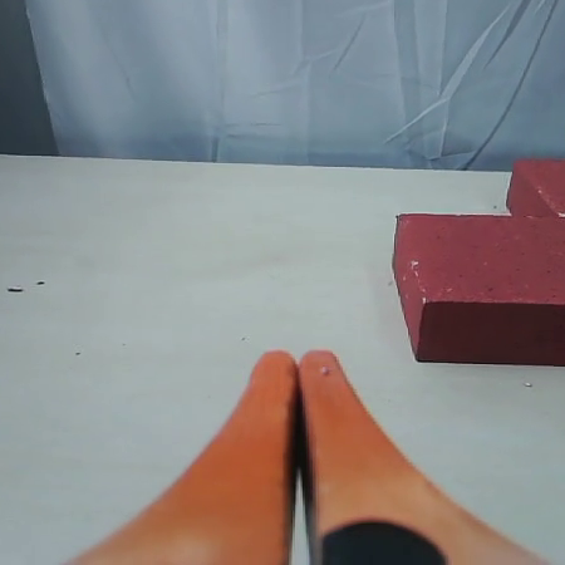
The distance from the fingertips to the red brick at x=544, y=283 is thirty-three centimetres.
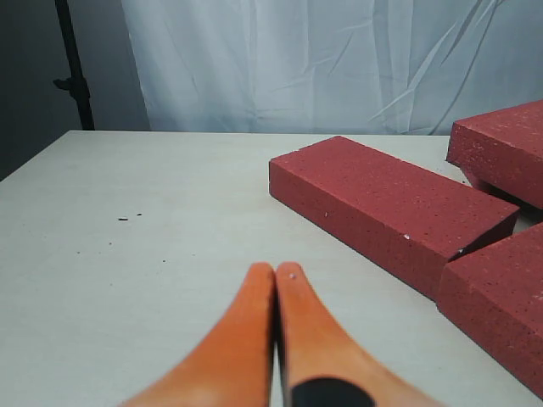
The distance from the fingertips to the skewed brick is twenty-five centimetres.
